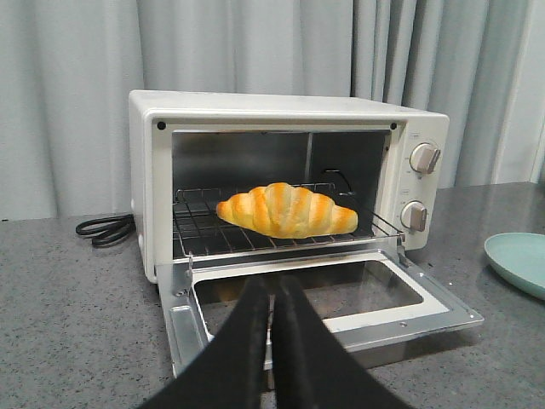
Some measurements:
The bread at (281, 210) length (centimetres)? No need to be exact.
About 14 cm
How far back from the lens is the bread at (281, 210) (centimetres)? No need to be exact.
About 44 cm
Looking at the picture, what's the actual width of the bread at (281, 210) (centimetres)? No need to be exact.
About 6 cm
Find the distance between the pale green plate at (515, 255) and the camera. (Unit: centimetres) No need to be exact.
About 58 cm
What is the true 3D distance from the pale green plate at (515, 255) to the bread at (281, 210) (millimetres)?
About 367 mm
